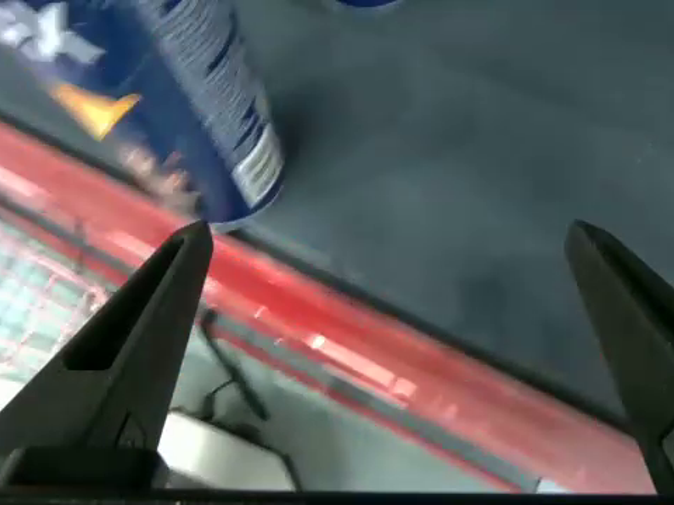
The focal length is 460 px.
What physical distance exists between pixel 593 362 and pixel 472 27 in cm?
19.4

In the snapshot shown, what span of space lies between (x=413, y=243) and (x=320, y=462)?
95.3 centimetres

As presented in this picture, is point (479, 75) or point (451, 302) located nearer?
point (451, 302)

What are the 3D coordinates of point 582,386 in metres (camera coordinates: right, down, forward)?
(0.105, 0.058, 0.196)

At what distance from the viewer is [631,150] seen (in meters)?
0.23

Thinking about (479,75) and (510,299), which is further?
(479,75)

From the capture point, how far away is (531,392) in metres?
0.20

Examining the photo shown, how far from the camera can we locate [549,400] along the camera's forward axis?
0.643 ft

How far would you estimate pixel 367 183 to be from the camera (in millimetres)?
233

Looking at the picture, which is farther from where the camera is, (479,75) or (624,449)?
(479,75)

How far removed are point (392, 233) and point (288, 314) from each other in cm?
6.3

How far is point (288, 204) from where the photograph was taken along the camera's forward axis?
0.23m

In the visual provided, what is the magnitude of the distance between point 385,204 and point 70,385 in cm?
17.3

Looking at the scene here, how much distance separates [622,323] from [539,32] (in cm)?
22.6

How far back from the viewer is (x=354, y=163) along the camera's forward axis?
23.7 centimetres

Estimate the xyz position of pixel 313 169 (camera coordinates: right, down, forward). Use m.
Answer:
(-0.012, -0.042, 0.236)

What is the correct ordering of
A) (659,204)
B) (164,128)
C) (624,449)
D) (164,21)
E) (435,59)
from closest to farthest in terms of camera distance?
(164,21), (164,128), (624,449), (659,204), (435,59)

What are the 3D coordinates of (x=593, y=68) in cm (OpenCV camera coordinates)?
(14.3, -10.3, 25.4)

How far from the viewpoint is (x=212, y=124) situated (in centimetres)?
16.5

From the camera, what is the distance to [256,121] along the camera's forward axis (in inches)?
7.31

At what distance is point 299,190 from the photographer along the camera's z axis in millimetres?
232

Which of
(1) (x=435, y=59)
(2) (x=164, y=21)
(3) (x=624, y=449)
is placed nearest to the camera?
(2) (x=164, y=21)

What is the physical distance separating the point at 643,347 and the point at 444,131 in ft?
0.57
